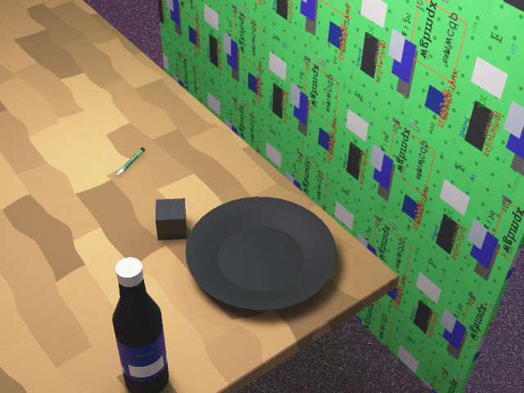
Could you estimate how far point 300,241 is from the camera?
1162 millimetres

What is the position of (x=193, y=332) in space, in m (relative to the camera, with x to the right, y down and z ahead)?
(-0.099, 0.197, 1.035)

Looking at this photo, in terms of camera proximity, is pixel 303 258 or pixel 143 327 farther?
pixel 303 258

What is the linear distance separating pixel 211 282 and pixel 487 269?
659 mm

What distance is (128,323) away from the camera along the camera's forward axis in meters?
0.856

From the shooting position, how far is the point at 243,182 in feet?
4.159

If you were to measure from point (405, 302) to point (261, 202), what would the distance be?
2.310 ft

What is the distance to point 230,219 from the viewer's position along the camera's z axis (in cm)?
118.4

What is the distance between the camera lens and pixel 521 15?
114.9 centimetres

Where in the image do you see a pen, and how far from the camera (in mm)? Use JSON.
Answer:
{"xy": [131, 160], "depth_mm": 1290}

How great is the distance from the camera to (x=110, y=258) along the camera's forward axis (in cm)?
113.4

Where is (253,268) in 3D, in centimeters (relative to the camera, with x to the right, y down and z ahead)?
(-1.3, 11.2, 112.0)

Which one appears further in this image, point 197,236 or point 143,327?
point 197,236

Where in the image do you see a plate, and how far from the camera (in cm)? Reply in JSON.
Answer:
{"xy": [260, 253], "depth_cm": 114.3}

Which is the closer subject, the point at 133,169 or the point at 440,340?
the point at 133,169

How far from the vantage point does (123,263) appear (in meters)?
0.825

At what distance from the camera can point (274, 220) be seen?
1190 mm

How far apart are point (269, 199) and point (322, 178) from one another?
2.118ft

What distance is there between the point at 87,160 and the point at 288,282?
1.494 feet
